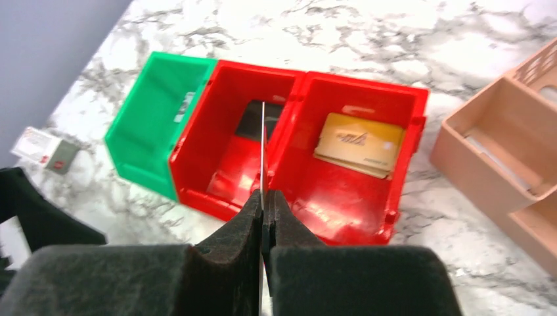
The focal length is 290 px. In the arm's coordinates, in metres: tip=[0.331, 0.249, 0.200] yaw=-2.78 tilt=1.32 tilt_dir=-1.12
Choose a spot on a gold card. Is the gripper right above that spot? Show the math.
Gold card: pixel (358, 145)
Spot straight below the gripper: (328, 243)
Error right in the image ≈ 0.047 m
Error up in the image ≈ 0.102 m
Image right, in the arm's axes = (cos(yaw), sin(yaw)) = (cos(-2.78), sin(-2.78)) = (-0.935, -0.354)
Image up, in the arm's axes = (-sin(yaw), cos(yaw)) = (0.354, -0.935)
Move = error right · image right + error up · image up = 0.047 · (-0.935, -0.354) + 0.102 · (0.354, -0.935) = (-0.008, -0.112) m
Target = tip + move = (0.331, 0.249) + (-0.008, -0.112) = (0.323, 0.137) m
Distance to move = √((-0.008)² + (-0.112)²) = 0.112 m
Lined up (within 0.02 m)? 0.112 ≥ 0.02, so no
